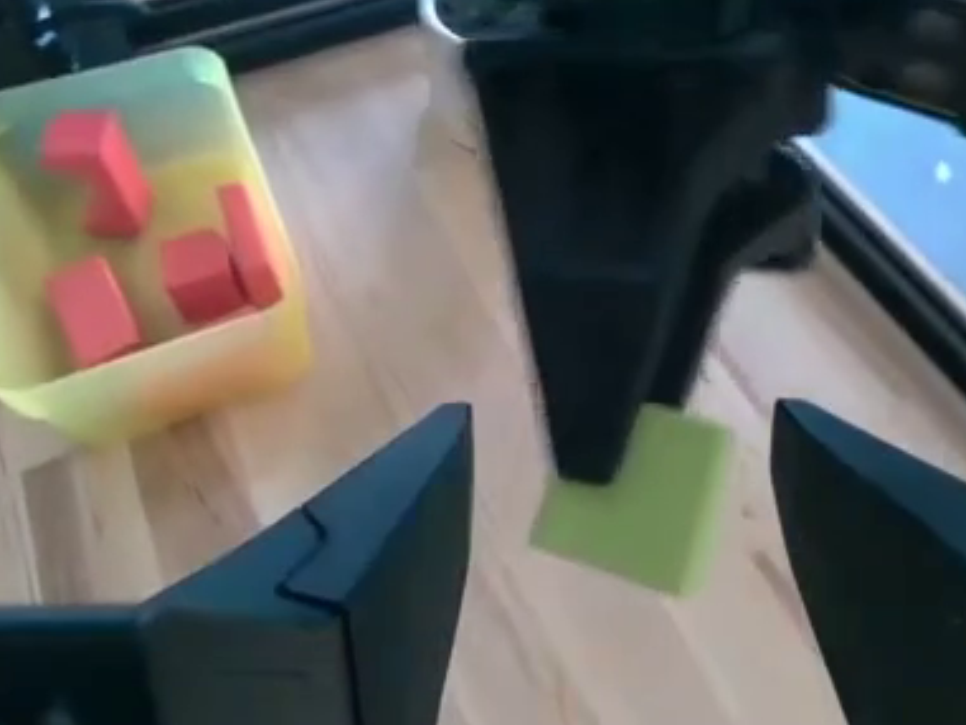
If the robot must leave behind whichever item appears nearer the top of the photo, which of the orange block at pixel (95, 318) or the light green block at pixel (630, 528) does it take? the light green block
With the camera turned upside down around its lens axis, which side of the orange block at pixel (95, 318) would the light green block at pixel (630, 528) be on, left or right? left
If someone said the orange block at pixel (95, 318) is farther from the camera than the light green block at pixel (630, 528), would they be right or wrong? right
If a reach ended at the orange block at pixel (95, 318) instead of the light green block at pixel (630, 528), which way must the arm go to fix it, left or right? right
